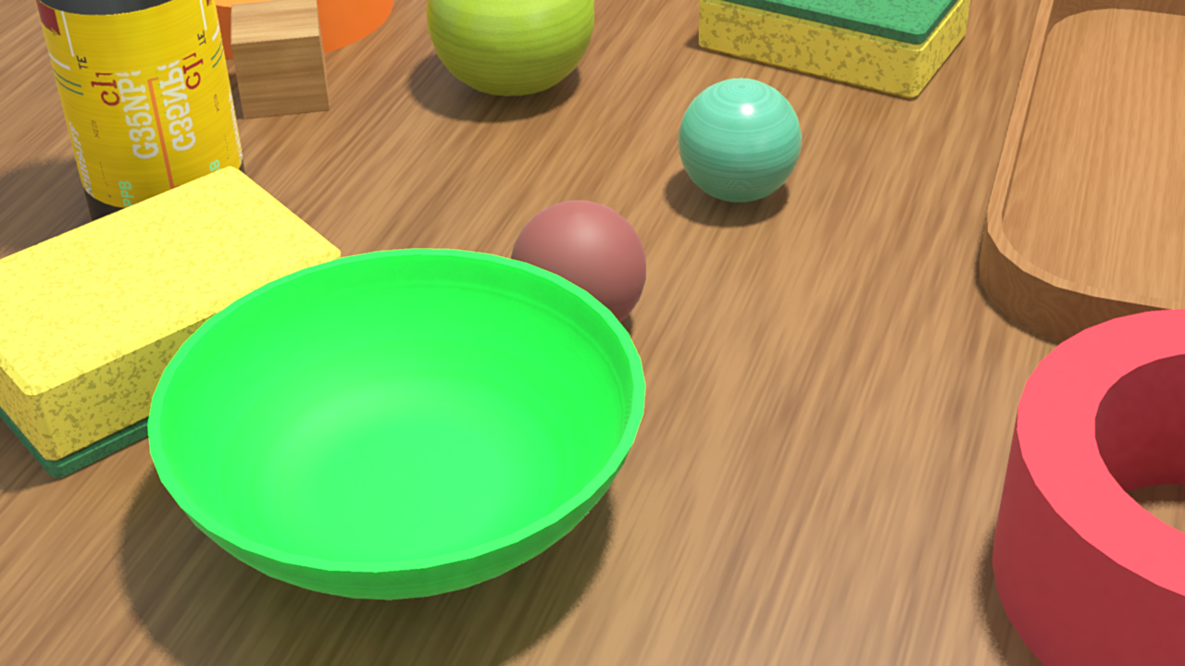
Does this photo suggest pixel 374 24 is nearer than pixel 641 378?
No

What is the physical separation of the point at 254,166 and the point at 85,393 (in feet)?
0.530

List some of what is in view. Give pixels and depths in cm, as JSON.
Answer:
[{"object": "bowl", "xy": [398, 421], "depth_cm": 48.5}, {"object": "cube", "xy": [279, 57], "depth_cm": 61.8}]

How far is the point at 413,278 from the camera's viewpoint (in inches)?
19.44

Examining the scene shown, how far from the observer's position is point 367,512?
0.455 meters

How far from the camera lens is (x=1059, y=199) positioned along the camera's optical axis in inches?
22.50

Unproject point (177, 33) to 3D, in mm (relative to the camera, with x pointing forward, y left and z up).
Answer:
(526, 133, 96)

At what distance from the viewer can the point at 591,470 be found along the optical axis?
44.7cm

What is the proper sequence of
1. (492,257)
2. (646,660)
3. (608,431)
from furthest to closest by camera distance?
1. (492,257)
2. (608,431)
3. (646,660)

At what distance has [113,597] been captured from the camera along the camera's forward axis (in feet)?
1.437

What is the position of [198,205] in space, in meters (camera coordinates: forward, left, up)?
(0.523, 0.126, 0.041)

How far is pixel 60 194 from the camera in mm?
593

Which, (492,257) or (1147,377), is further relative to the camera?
(492,257)

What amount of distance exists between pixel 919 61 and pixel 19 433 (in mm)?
350

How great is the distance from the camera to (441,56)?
2.053 ft

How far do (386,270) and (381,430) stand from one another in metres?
0.048

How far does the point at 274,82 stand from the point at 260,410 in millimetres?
192

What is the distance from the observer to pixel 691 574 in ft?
1.443
